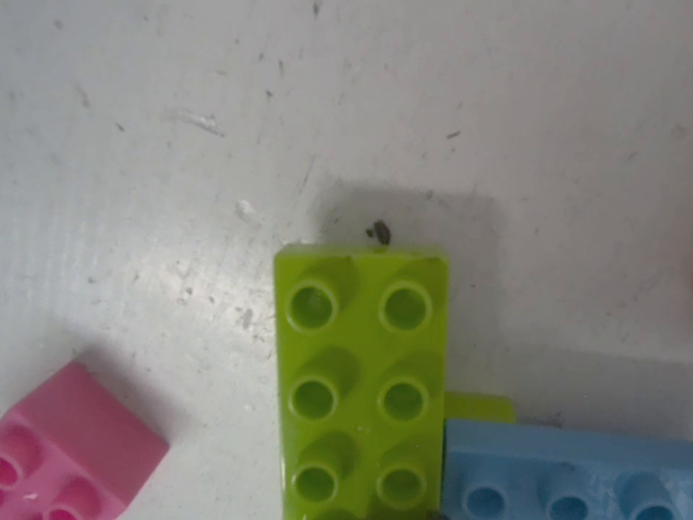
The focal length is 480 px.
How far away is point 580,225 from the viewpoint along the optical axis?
9.6cm

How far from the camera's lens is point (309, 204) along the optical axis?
0.098 m

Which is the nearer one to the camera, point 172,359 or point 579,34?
point 579,34

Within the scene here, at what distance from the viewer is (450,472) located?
0.094 metres

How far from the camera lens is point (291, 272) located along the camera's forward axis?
0.263 feet

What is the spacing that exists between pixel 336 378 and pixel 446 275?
25mm

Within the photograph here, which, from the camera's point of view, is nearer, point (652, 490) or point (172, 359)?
point (652, 490)

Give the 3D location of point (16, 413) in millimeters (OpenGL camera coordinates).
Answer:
(-69, -30, -102)

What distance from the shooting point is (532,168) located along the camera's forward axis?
93mm

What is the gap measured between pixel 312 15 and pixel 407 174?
32 mm

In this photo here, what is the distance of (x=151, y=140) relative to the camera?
9.6 cm

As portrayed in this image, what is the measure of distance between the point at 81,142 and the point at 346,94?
5.4 centimetres

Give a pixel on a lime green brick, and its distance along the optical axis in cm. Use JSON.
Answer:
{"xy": [358, 398], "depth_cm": 8.6}

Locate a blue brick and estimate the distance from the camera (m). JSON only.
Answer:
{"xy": [610, 510], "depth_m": 0.093}

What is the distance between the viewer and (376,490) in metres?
0.090

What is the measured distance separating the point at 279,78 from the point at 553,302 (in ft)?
0.227

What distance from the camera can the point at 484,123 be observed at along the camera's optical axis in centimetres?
9.1

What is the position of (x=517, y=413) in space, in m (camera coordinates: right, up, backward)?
(0.039, -0.033, -0.111)
